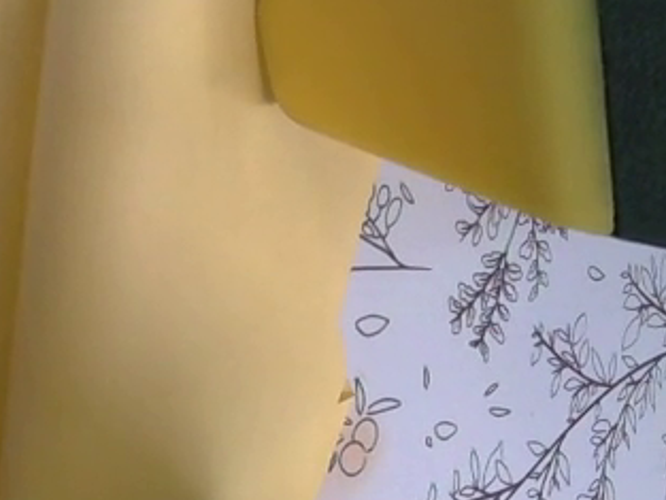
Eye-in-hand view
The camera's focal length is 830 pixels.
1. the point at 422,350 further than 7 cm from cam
yes
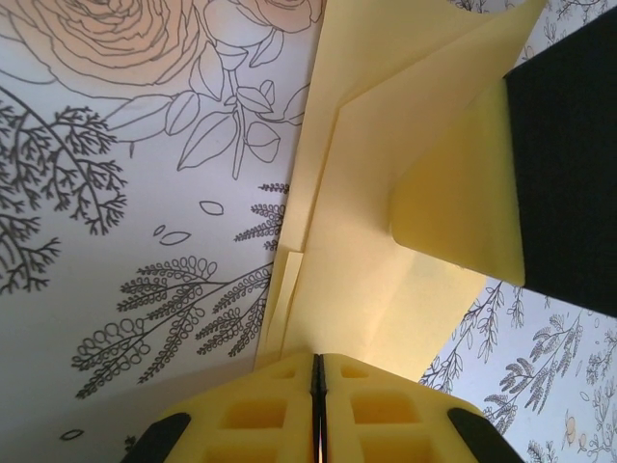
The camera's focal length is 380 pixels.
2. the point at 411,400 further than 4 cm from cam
yes
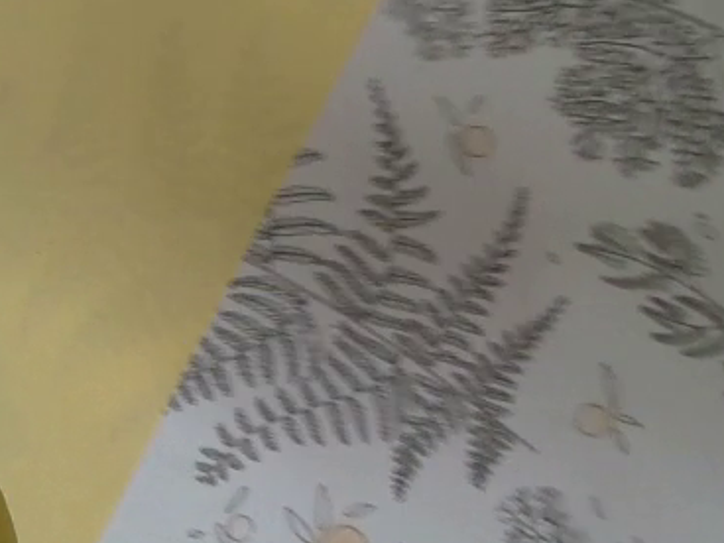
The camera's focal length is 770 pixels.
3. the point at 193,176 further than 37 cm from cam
no
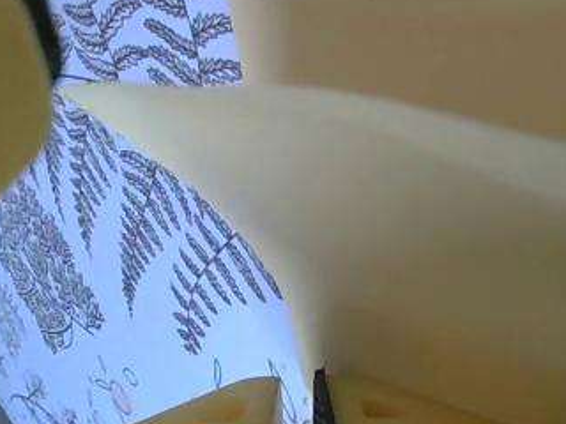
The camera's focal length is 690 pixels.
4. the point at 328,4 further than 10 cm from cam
no
